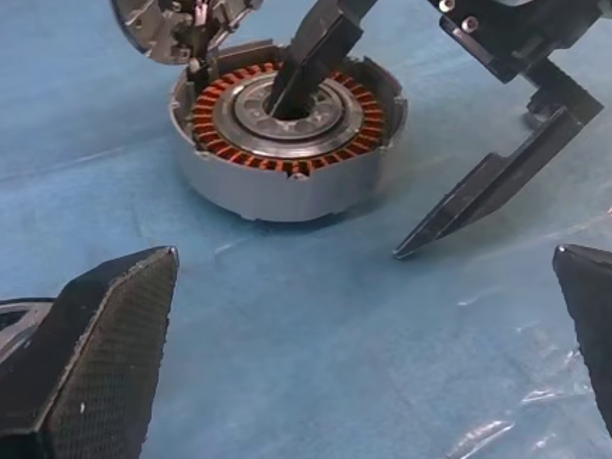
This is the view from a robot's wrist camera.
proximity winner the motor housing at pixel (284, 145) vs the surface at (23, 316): The surface at (23, 316)
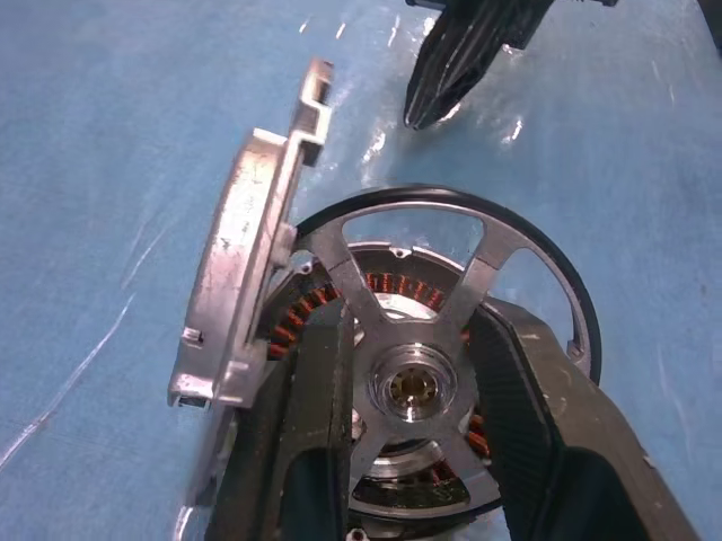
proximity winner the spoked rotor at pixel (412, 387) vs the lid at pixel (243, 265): The lid
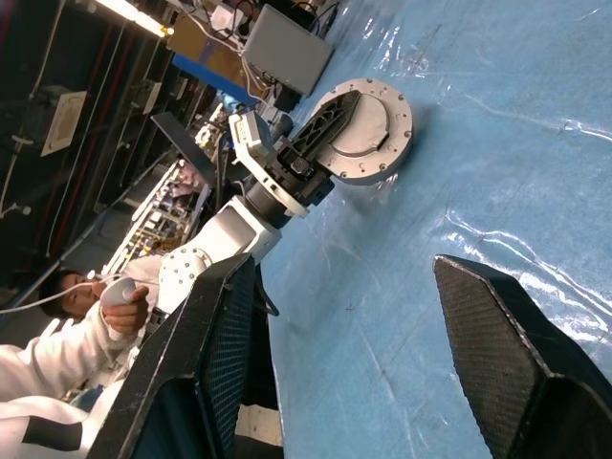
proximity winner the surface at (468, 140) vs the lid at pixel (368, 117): The surface at (468, 140)
